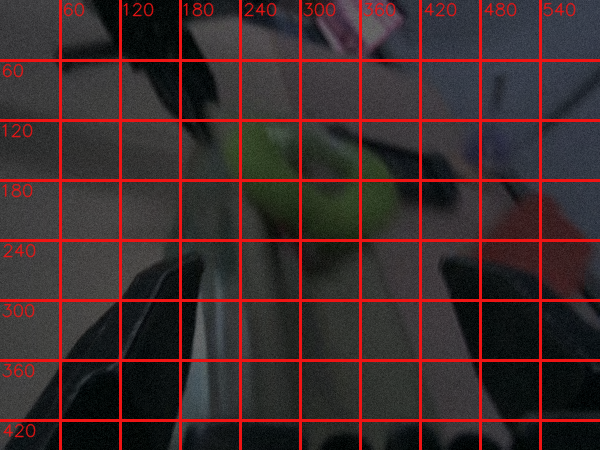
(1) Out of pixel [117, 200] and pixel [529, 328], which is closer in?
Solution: Pixel [529, 328]
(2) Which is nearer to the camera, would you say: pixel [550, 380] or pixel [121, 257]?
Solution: Pixel [550, 380]
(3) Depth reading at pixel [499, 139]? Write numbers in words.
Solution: Five hundred sixty-six millimetres
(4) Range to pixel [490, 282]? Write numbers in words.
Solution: Eighty-three millimetres
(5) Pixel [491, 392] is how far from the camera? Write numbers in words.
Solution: Eighty-one millimetres
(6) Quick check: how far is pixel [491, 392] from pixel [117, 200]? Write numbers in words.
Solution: Three hundred twelve millimetres
